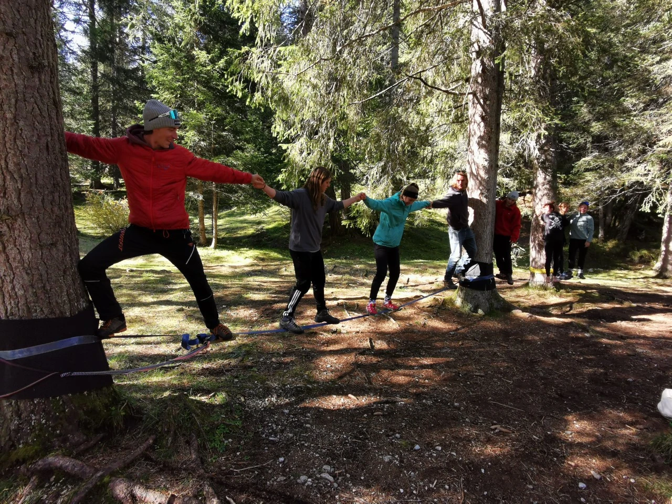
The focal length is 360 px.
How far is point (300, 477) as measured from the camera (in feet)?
8.89

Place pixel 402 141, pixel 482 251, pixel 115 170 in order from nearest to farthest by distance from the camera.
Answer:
pixel 482 251
pixel 402 141
pixel 115 170

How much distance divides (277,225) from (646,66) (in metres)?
15.3

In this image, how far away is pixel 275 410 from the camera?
3.55 m

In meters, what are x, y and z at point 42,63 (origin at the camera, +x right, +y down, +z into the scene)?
(-2.02, -1.30, 2.48)

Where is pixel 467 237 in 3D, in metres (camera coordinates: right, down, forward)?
(2.37, -0.26, 6.50)

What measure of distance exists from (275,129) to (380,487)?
290 inches

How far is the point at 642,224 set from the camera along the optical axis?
68.3 ft

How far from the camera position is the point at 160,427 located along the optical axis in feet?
9.45

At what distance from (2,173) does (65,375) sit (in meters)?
1.44

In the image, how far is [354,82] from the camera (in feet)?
23.1

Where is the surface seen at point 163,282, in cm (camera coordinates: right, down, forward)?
(-444, 79, 930)

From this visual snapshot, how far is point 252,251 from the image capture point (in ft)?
47.8

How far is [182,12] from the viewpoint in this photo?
41.9 feet

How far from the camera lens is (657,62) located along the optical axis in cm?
1172

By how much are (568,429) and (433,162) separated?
25.0 ft

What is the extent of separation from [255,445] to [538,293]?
345 inches

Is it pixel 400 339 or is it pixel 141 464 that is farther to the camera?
pixel 400 339

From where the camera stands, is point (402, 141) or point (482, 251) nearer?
point (482, 251)

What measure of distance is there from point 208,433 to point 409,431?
178cm

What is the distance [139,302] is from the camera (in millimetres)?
7309

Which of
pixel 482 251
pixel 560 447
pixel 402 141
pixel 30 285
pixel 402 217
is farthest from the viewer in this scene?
pixel 402 141

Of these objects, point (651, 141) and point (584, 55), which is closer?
point (584, 55)
